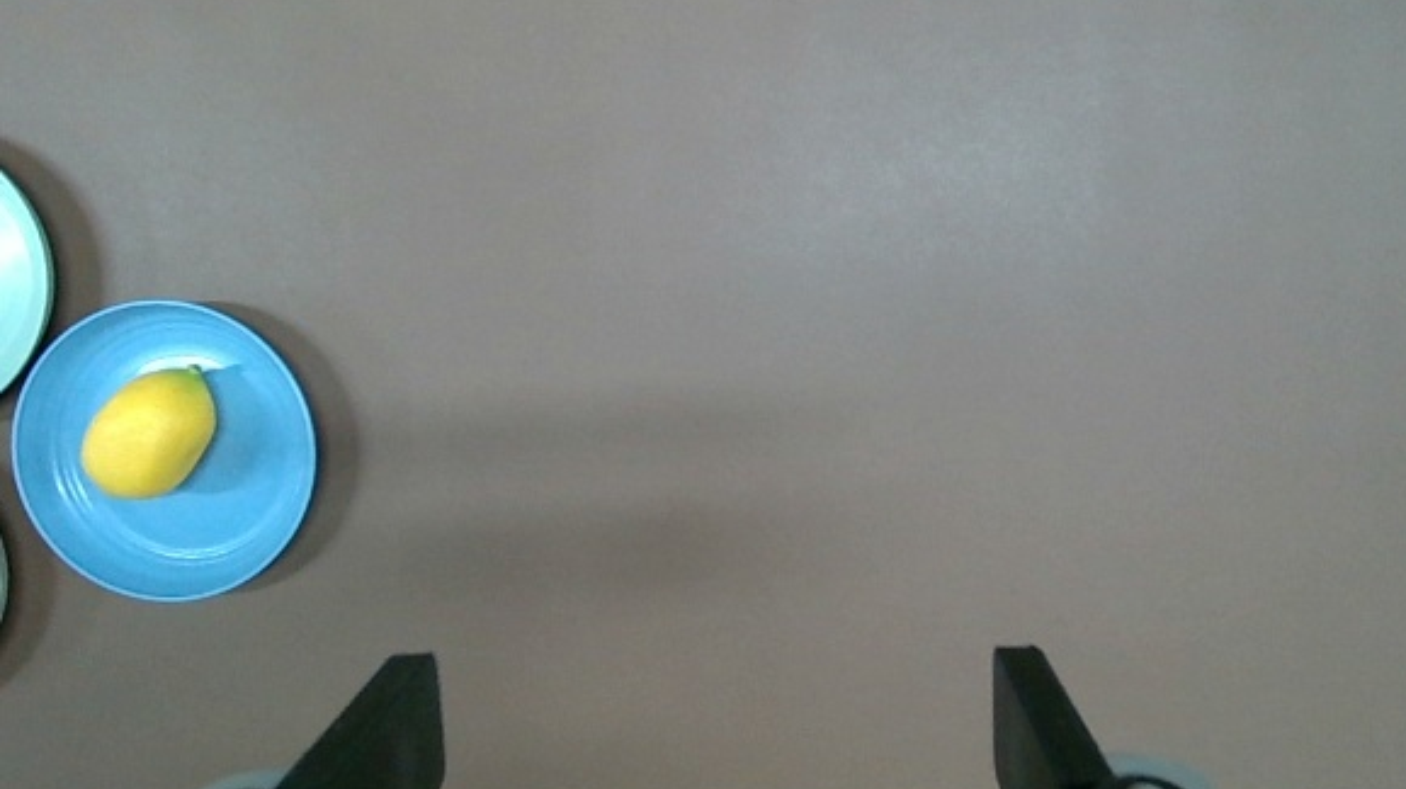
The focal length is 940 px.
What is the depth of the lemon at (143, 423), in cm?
54.7
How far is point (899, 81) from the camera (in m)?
0.61
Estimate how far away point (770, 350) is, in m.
0.62
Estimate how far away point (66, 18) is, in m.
0.61
